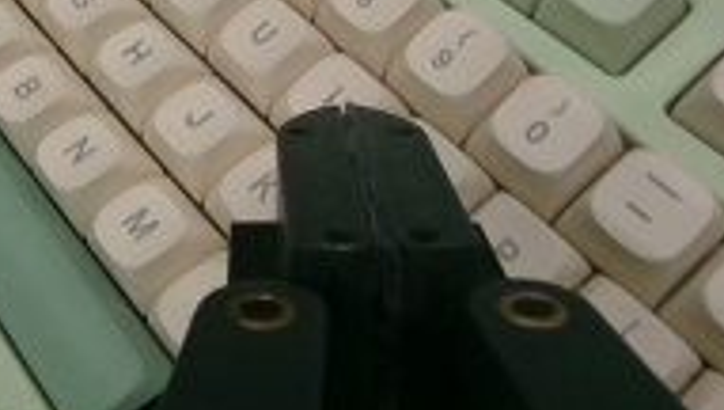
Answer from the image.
What's the depth to the spot at (350, 9)? Reply in plain English.

5.6 inches from the camera.

How much more distant than the spot at (437, 294) is the spot at (199, 32)? Reply in plain English.

3.0 inches, approximately.

Let me check the distance from the spot at (437, 294) to the spot at (20, 70). Reply in plain English.

Approximately 4.2 inches.

